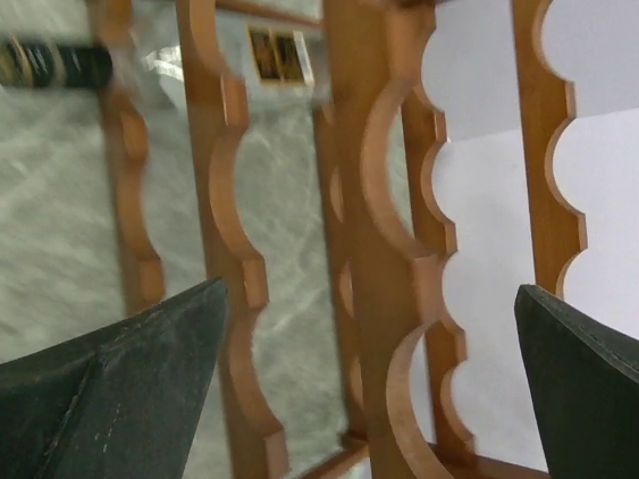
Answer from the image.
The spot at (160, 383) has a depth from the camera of 113 mm.
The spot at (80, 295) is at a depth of 359 mm.
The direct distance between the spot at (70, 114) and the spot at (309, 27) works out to 205 mm.
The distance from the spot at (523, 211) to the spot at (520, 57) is 286 mm.
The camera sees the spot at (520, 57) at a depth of 346 mm.
